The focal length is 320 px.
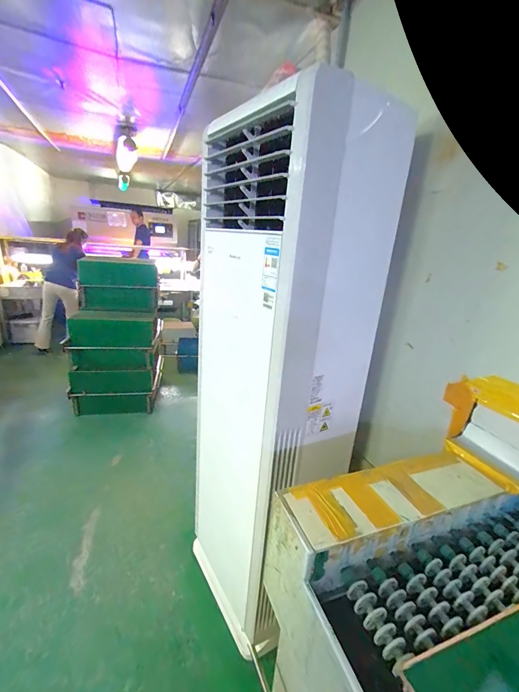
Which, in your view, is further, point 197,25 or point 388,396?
point 197,25

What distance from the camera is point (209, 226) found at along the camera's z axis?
1.144 metres

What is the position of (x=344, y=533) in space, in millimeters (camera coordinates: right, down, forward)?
(151, 334, 574)

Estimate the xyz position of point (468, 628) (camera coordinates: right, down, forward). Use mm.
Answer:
(326, 442, 505)

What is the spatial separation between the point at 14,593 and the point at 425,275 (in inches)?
82.80

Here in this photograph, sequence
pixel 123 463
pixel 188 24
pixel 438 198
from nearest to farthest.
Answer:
1. pixel 438 198
2. pixel 188 24
3. pixel 123 463

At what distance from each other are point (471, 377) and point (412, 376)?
0.183 m

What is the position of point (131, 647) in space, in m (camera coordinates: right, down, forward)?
(-0.524, 1.230, 1.309)

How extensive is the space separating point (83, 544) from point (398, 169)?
2.128m

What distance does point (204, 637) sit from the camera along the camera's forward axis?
134.3 cm

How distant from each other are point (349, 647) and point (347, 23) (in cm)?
185.8

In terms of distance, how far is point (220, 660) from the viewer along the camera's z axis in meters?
1.253

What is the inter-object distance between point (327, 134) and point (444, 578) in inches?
35.79

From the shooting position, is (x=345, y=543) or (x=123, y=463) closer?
(x=345, y=543)

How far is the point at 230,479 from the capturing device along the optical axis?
5.249 feet

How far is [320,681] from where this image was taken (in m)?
0.505

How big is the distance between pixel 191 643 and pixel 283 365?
128.8cm

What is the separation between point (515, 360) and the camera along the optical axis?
0.790 m

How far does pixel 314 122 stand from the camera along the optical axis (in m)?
0.678

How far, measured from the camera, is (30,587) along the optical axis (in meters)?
1.447

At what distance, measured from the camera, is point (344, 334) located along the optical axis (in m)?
0.936

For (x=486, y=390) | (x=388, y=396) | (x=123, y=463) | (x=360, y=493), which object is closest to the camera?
(x=360, y=493)
